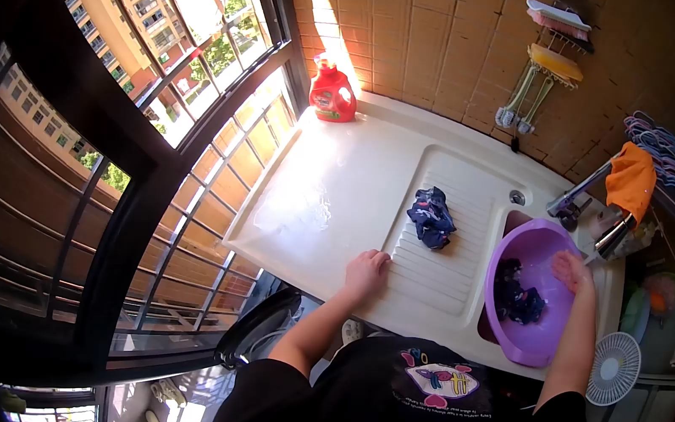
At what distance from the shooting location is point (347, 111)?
77.1cm

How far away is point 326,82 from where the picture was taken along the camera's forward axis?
0.675m

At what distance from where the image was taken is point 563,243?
558mm

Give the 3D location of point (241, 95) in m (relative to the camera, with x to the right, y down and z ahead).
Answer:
(-0.264, -0.311, 0.623)

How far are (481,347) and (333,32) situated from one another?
924 millimetres

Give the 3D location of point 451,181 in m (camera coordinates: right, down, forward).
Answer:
(0.329, -0.088, 0.705)

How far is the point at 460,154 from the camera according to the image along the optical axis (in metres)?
0.725

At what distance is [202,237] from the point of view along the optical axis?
1646 mm

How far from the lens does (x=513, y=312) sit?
25.12 inches

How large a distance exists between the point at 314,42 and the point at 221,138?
92.6cm

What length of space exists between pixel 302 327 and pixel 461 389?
277mm

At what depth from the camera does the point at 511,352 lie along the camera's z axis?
0.473 metres

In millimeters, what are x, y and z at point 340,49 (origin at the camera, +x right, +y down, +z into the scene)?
(-2, -488, 679)

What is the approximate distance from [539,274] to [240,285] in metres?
1.909

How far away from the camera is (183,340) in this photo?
1.306m

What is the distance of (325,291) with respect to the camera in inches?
23.79

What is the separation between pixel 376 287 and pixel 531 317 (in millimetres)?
557
